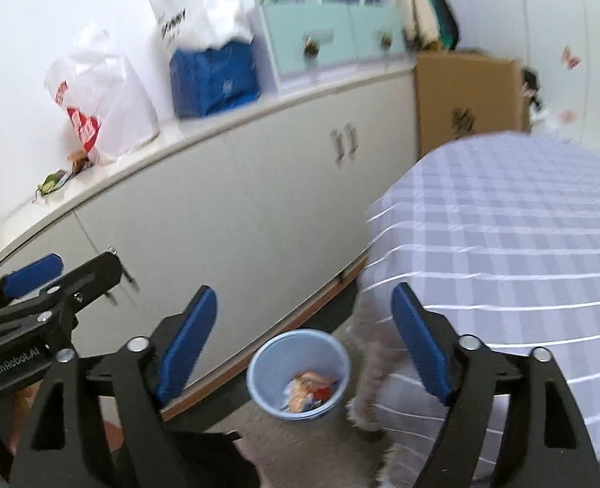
Estimate the distance between the camera and the checked cloth at 528,261. Answer in a sentence. Not visible? Then just say 'skip'. The camera is 189 millimetres from the checked cloth at 528,261.
